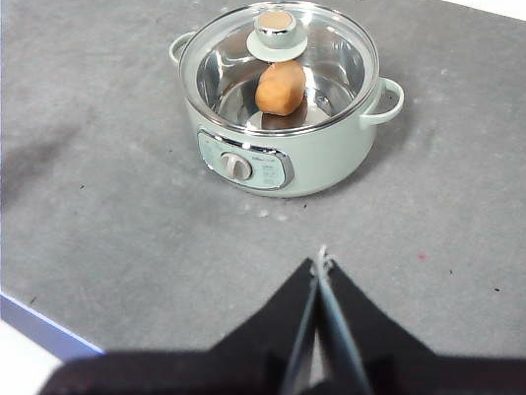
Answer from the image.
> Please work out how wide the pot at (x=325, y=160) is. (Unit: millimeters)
Roughly 229 millimeters.
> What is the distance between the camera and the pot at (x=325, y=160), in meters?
Close to 0.514 meters.
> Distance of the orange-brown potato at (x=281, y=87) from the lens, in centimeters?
Looks like 56.1 centimeters.
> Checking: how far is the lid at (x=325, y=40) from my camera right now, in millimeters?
Somewhere near 581 millimeters.
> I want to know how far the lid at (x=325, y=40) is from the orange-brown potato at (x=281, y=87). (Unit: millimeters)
Around 88 millimeters.
